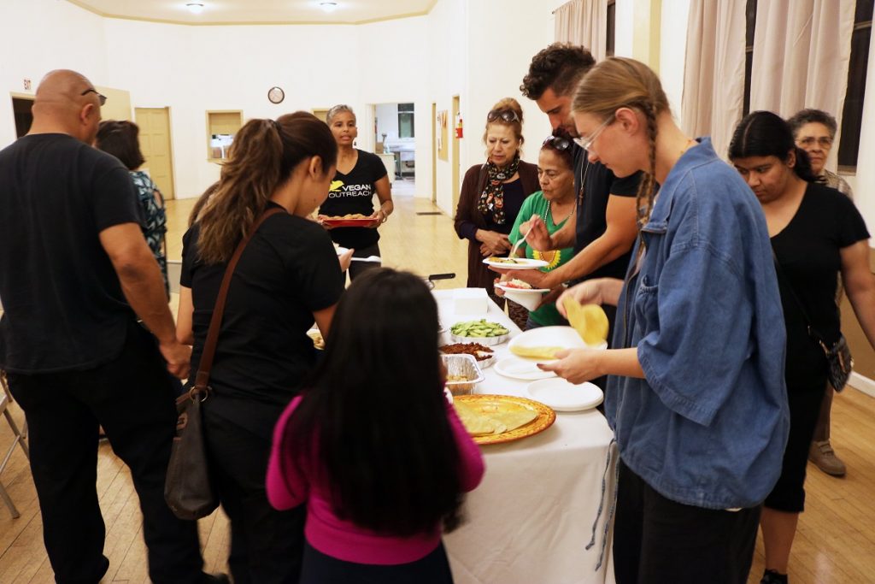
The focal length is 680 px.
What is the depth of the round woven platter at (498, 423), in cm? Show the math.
Opposite edges: (457, 414), (556, 414)
Actual size ≈ 27.2 cm
Apparent size = 556 − 457 = 99 px
Distance from the camera = focal length × actual size / apparent size = 680 × 27.2 / 99 = 186.8 cm
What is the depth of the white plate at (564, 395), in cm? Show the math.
Opposite edges: (526, 389), (602, 401)
Actual size ≈ 23.0 cm
Apparent size = √((602 − 526)² + (401 − 389)²) = 77 px
Distance from the camera = focal length × actual size / apparent size = 680 × 23.0 / 77 = 203.1 cm
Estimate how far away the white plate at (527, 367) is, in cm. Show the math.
Opposite edges: (495, 362), (551, 377)
Actual size ≈ 19.1 cm
Apparent size = √((551 − 495)² + (377 − 362)²) = 58 px
Distance from the camera = focal length × actual size / apparent size = 680 × 19.1 / 58 = 223.9 cm
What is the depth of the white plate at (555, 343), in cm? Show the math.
Opposite edges: (524, 359), (606, 343)
Actual size ≈ 26.3 cm
Apparent size = √((606 − 524)² + (359 − 343)²) = 84 px
Distance from the camera = focal length × actual size / apparent size = 680 × 26.3 / 84 = 212.9 cm
